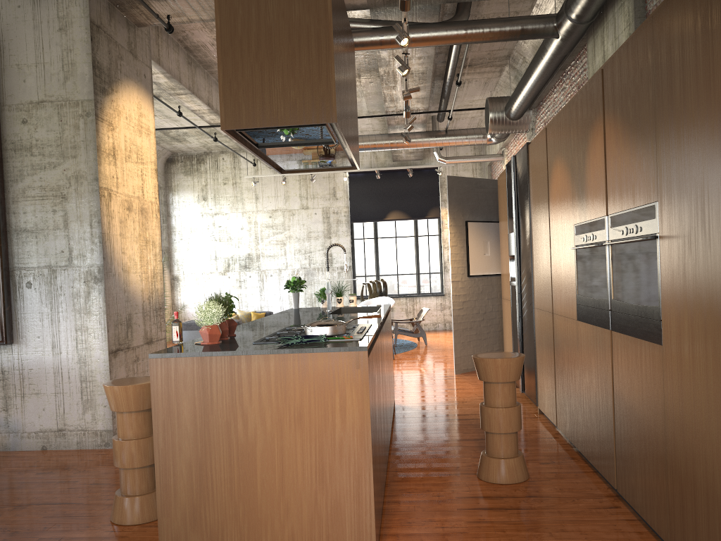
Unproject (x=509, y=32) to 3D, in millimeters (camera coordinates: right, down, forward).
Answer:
(1674, -2906, 7017)

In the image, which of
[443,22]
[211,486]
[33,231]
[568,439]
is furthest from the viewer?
[443,22]

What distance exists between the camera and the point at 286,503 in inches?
138

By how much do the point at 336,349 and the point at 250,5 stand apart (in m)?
1.99

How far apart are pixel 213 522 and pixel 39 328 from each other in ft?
12.5

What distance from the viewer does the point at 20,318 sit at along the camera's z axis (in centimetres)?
635

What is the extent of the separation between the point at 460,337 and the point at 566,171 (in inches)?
193

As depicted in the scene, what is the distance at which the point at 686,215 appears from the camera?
10.1 feet

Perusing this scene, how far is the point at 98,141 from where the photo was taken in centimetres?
627

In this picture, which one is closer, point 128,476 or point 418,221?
point 128,476

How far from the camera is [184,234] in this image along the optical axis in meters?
17.6

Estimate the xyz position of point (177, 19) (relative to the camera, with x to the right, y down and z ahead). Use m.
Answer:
(-2.09, -3.11, 7.16)

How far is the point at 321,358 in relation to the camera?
11.4ft

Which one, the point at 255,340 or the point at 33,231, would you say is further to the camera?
the point at 33,231

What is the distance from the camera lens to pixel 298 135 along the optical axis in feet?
12.6

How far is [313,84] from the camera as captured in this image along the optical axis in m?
3.48

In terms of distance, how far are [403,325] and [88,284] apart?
1168 cm

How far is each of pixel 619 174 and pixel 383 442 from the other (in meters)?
2.50

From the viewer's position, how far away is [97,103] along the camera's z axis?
6286 millimetres

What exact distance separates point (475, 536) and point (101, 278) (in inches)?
174

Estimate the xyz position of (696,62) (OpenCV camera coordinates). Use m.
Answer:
(1.57, -1.06, 2.91)

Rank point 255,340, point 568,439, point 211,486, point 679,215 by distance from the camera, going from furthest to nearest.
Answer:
point 568,439
point 255,340
point 211,486
point 679,215

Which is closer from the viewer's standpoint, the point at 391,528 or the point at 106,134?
the point at 391,528
